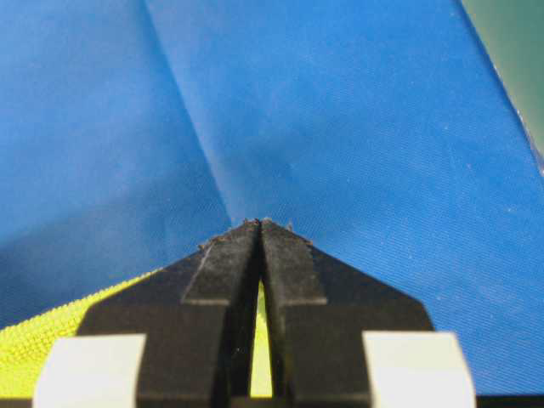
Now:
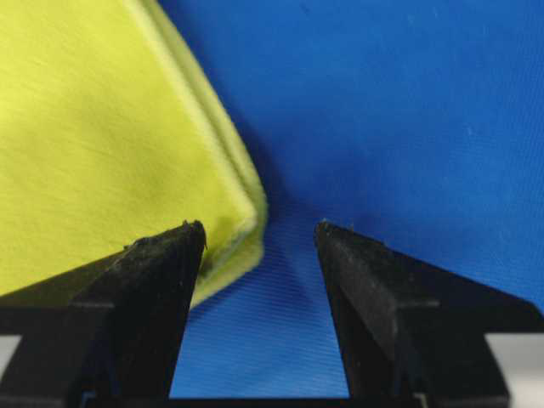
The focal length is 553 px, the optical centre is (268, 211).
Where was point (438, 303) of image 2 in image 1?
on the gripper
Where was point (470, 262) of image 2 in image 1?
out of view
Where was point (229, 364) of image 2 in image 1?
out of view
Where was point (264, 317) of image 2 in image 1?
out of view
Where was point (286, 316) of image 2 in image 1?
out of view
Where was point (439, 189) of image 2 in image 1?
out of view
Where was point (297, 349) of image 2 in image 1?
out of view
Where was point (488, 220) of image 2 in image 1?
out of view
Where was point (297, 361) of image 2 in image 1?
out of view
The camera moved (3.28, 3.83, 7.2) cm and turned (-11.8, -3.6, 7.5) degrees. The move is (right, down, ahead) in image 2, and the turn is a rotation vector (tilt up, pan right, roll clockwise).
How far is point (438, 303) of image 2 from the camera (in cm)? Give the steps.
Match in image 1: it moves with the camera, so can't triangulate
Depth by eye: about 8.3 cm
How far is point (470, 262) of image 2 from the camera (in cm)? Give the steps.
Match in image 1: out of view, so can't triangulate
Depth by eye: about 17.8 cm
